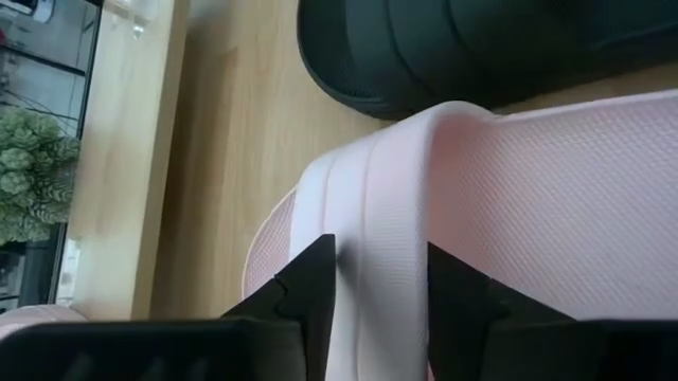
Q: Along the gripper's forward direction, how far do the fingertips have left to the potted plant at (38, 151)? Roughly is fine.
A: 24 cm.
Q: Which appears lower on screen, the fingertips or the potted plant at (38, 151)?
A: The fingertips.
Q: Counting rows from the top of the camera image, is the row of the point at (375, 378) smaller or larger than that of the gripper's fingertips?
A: Larger.
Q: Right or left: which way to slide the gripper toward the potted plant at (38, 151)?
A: Left.
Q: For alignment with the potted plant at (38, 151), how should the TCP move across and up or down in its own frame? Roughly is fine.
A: Left 32 cm, down 2 cm.
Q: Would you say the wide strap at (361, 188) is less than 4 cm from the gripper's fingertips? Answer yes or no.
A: Yes.
